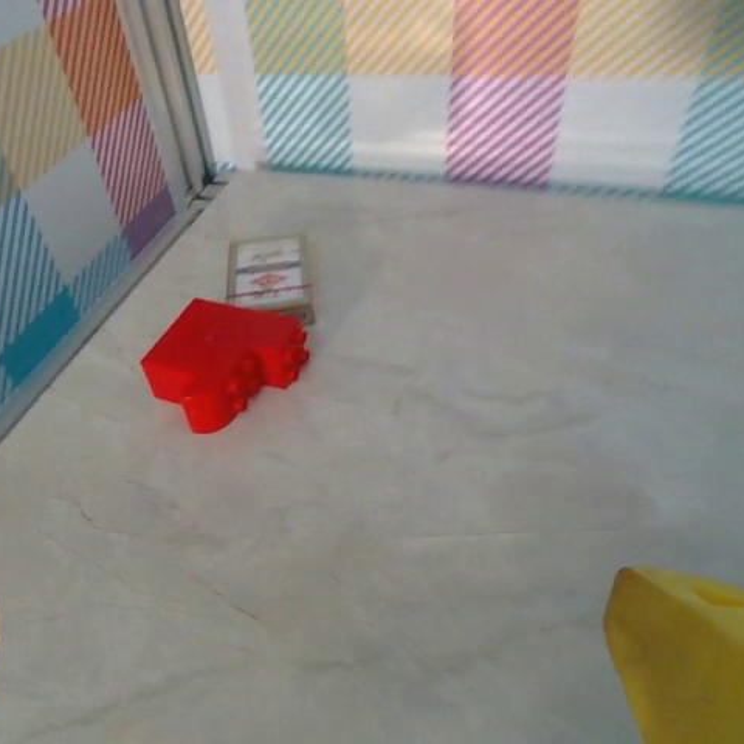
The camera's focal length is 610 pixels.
lateral delta fingertips to the red block
[A] 0.044 meters to the left
[B] 0.044 meters to the right
[A] 0.044 meters to the left
Camera-to-red block range?
[A] 2.293 meters
[B] 0.353 meters
[C] 0.659 meters
[D] 1.229 meters
[B] 0.353 meters
